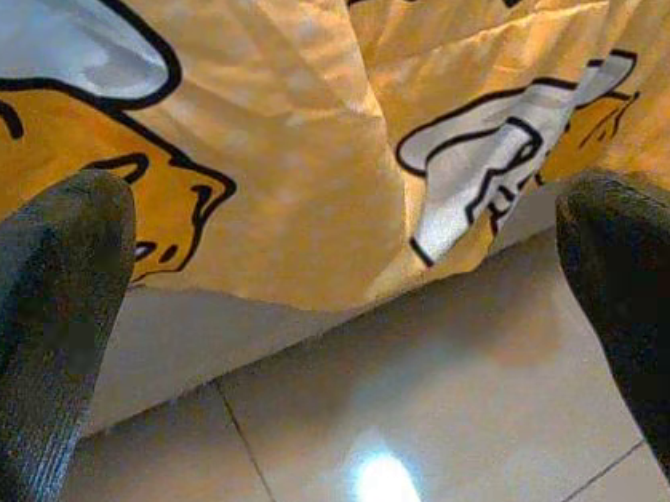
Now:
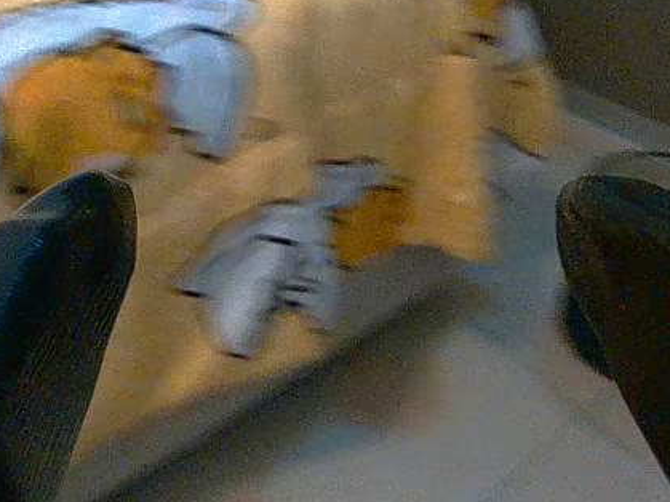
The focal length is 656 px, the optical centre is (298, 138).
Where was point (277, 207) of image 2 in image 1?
[548, 88]
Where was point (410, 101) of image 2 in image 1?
out of view
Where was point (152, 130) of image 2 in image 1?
out of view
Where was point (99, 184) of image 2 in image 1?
on the gripper
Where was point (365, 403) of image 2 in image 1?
[473, 326]
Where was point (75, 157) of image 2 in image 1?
out of view
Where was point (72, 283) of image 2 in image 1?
on the gripper
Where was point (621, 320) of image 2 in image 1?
on the gripper
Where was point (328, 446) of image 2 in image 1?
[432, 365]
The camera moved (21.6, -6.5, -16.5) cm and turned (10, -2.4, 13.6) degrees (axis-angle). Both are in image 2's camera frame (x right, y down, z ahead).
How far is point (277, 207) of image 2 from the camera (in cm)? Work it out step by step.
Match in image 1: (548, 88)
Lens distortion: small
Corrected for the turn = (548, 88) rotated by (-10, 2.4, -13.6) degrees = (573, 140)
Disparity in x = 573 - 277 = 296 px
Pixels from centre = 573 - 298 = 275 px
Depth = (focal length · move right - pixels from centre · move ahead) / disparity = (656 · 21.6 - 275 · (-16.5)) / 296 = (14169.6 - (-4537.5)) / 296 = 18707.1 / 296 = 63.2 cm
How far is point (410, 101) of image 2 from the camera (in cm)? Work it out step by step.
Match in image 1: out of view, so can't triangulate
Depth ≈ 71.9 cm
